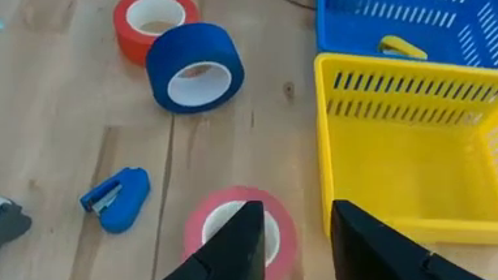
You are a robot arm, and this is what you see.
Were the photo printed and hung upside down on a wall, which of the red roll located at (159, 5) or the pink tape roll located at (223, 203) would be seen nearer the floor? The red roll.
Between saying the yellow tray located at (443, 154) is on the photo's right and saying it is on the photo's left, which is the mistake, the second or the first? The second.
